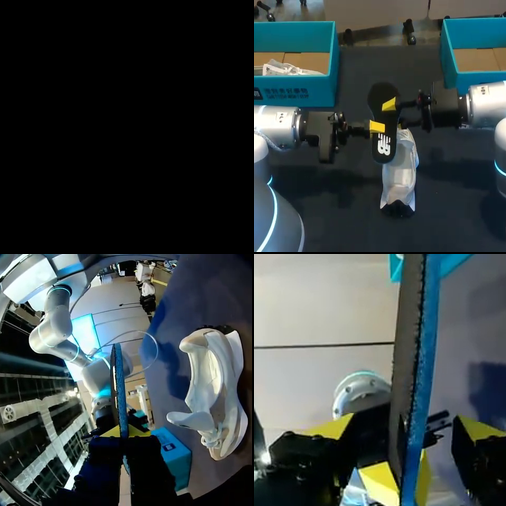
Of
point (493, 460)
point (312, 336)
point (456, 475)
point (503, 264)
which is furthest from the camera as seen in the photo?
point (312, 336)

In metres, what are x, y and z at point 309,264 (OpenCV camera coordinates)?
(-0.568, -0.856, 1.603)

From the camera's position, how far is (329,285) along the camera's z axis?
5.285 feet

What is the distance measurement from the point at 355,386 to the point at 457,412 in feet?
1.252

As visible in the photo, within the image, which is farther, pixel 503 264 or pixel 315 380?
pixel 315 380

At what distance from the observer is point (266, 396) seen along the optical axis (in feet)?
5.674

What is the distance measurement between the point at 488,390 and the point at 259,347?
5.032ft

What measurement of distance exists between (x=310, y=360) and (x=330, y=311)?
37.6 centimetres

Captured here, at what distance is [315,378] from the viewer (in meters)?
1.673

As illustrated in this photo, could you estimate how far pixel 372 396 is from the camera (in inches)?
11.29

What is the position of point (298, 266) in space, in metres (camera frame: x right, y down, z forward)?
(-0.658, -0.836, 1.596)

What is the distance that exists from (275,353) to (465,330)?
4.581 feet

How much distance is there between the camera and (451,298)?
1.826 feet

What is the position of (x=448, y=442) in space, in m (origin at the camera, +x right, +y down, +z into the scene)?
(0.199, 0.196, 0.678)

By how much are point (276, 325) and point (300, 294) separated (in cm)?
28.2

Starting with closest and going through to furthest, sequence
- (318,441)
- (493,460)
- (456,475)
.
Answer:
(493,460)
(318,441)
(456,475)

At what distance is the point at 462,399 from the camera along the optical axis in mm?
557

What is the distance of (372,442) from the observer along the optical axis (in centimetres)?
21.9

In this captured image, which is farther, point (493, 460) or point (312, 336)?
point (312, 336)

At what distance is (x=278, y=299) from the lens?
155.0cm

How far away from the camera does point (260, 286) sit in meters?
1.542

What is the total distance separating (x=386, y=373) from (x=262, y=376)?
937mm

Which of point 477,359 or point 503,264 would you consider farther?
point 477,359
